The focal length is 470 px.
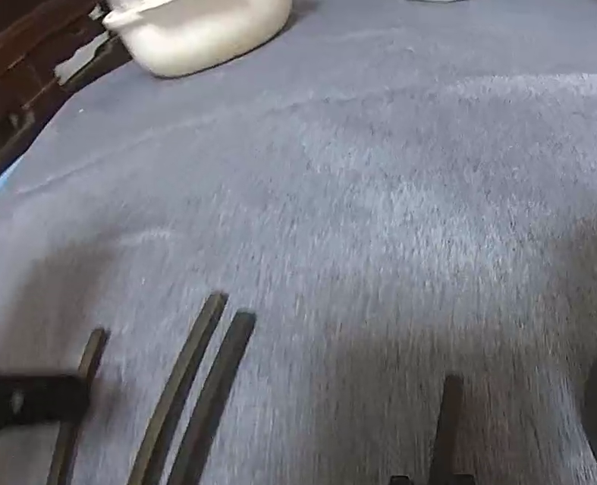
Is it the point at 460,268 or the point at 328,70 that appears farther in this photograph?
the point at 328,70

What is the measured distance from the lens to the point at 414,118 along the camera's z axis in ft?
0.799

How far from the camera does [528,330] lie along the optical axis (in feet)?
0.449

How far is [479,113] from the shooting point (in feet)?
0.772

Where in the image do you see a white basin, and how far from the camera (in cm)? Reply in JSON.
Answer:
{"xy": [208, 22], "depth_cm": 35.9}

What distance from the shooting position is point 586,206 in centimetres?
17.0

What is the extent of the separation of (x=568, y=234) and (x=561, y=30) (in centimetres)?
25.4

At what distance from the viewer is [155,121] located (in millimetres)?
346

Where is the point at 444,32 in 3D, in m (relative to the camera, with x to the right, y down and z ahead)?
(0.101, -0.173, 0.335)

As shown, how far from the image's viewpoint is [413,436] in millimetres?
124

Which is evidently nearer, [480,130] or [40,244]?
[480,130]

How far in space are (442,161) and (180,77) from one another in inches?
11.23

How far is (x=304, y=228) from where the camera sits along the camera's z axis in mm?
202

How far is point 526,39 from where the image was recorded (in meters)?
0.305

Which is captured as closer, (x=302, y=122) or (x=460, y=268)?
(x=460, y=268)

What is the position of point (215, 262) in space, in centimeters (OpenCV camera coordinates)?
(-3.7, 0.8, 20.4)

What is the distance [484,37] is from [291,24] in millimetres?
192

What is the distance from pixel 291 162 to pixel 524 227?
0.401 feet
